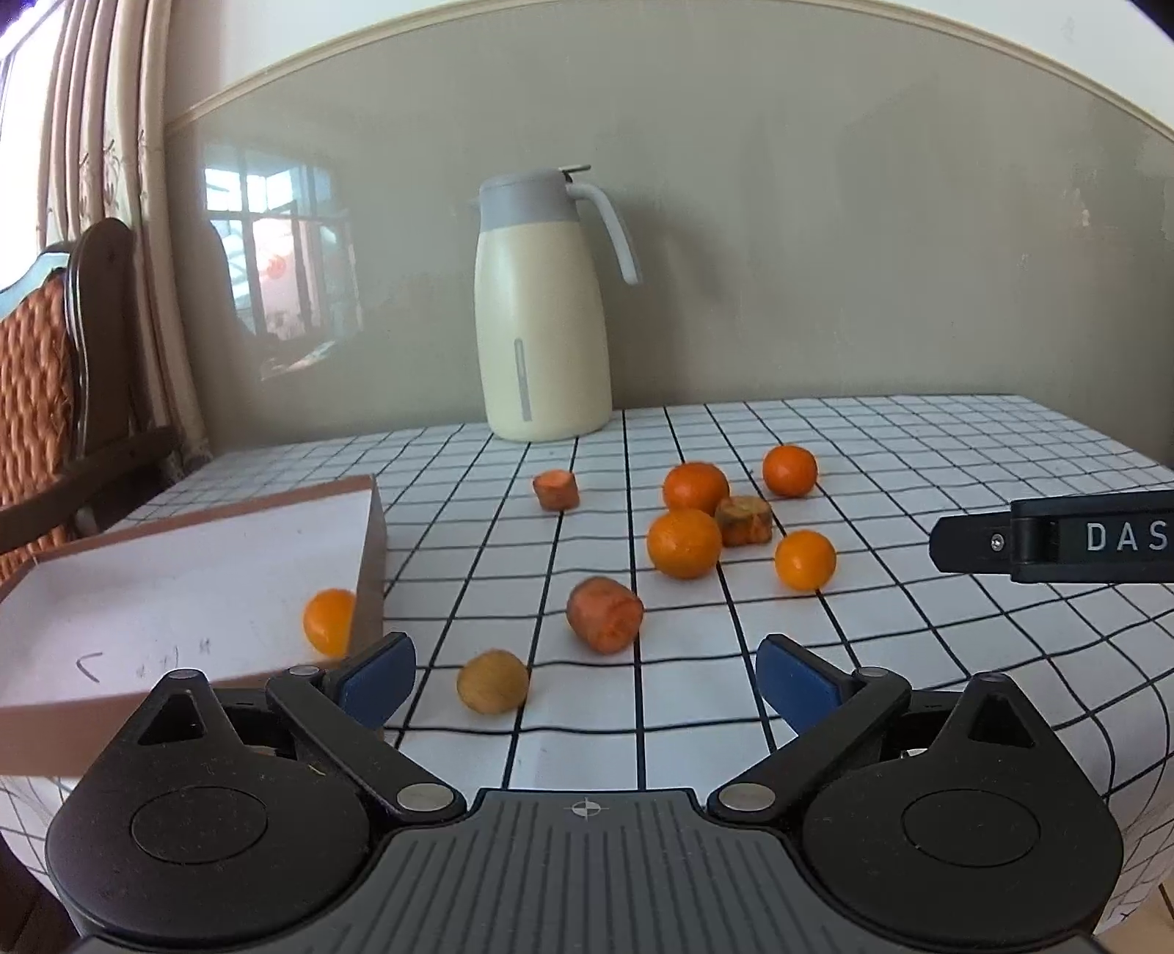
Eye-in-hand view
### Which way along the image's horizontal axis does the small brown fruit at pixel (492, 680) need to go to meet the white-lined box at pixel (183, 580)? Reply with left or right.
left

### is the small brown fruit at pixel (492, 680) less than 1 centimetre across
No

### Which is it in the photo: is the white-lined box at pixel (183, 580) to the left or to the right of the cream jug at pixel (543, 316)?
left

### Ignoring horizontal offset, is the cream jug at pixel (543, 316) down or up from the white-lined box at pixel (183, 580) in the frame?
up

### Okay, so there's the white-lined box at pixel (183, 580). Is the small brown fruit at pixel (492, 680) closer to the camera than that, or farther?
closer

